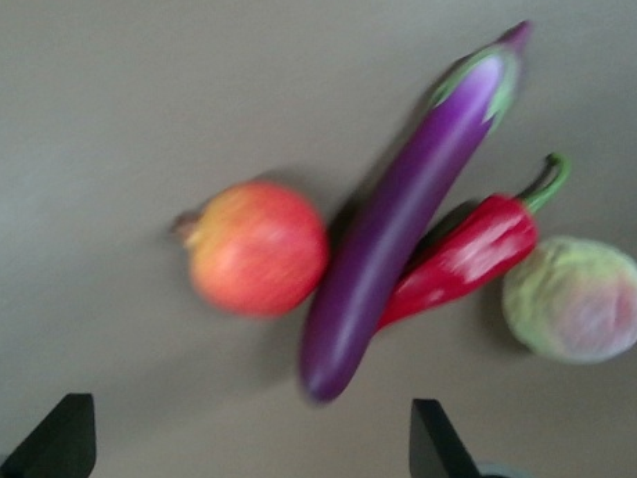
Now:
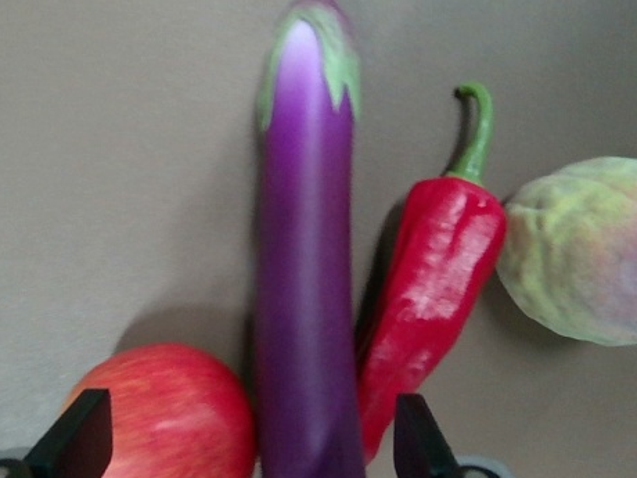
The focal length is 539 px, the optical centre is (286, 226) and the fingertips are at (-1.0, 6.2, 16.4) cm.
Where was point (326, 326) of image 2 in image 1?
[398, 243]
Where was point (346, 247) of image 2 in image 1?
[436, 206]
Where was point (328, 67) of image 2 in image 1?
[495, 95]
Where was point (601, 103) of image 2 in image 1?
[629, 216]
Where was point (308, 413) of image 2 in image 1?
[362, 282]
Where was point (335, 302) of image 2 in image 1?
[410, 233]
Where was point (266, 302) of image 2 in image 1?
[374, 208]
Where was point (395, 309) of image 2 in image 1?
[439, 259]
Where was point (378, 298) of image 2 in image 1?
[432, 247]
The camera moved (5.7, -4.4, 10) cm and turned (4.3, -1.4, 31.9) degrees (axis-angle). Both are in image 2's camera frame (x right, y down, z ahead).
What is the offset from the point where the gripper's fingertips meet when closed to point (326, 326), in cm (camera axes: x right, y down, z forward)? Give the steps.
Match in image 1: (398, 243)
Lens distortion: small
Corrected for the turn = (398, 243) rotated by (-4.3, 1.4, -31.9) degrees = (414, 216)
Disparity in y = 216 − 326 = -110 px
Pixels from centre = 216 − 226 = -10 px
Depth = (focal length × move down − pixels from centre × move ahead) / disparity = (539 × (-4.4) − (-10) × 10) / (-110) = (-2371.6 − (-100)) / (-110) = -2271.6 / (-110) = 20.7 cm
Right of the camera = (x − centre x) × depth / focal length = (326 − 286) × 20.7 / 539 = 1.5 cm
Down from the camera = (y − centre y) × depth / focal length = (326 − 226) × 20.7 / 539 = 3.8 cm
Offset = (right, down, depth) − fingertips = (1.5, 3.8, 20.7) − (-1.0, 6.2, 16.4) = (2.5, -2.4, 4.3) cm
Between the fingers? no
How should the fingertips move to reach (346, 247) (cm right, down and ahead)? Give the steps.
Match in image 1: (436, 206)
Lens distortion: small
Corrected for the turn = (436, 206) rotated by (-4.3, 1.4, -31.9) degrees = (426, 164)
Disparity in y = 164 − 247 = -83 px
Pixels from centre = 164 − 226 = -62 px
Depth = (focal length × move down − pixels from centre × move ahead) / disparity = (539 × (-4.4) − (-62) × 10) / (-83) = (-2371.6 − (-620)) / (-83) = -1751.6 / (-83) = 21.1 cm
Right of the camera = (x − centre x) × depth / focal length = (346 − 286) × 21.1 / 539 = 2.3 cm
Down from the camera = (y − centre y) × depth / focal length = (247 − 226) × 21.1 / 539 = 0.8 cm
Offset = (right, down, depth) − fingertips = (2.3, 0.8, 21.1) − (-1.0, 6.2, 16.4) = (3.3, -5.4, 4.7) cm
Between the fingers? no
